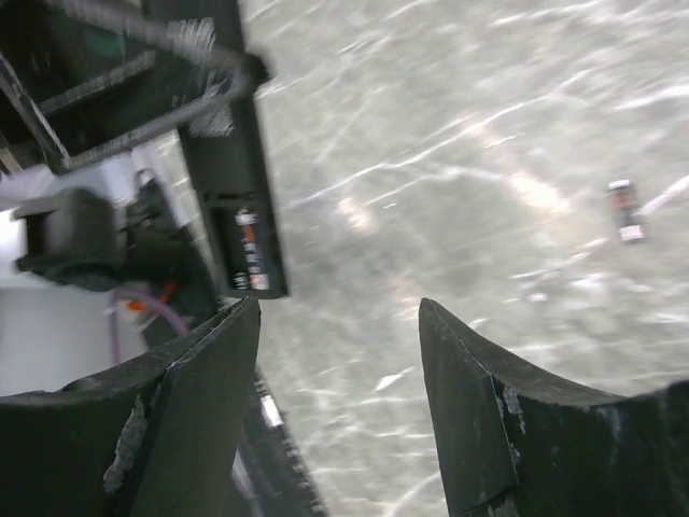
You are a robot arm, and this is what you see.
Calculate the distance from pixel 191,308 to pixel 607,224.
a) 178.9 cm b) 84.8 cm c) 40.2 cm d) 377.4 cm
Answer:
c
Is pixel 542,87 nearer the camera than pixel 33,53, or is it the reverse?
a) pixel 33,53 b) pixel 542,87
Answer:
a
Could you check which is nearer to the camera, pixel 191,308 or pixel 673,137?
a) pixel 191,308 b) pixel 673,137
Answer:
b
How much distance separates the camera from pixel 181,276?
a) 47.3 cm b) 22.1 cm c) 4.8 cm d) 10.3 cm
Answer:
a
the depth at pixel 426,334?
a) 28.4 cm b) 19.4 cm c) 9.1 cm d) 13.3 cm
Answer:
d
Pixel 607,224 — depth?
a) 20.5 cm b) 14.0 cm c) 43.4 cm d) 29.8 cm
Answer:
d
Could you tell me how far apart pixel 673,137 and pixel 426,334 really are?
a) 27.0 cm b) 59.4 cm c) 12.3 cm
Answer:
a
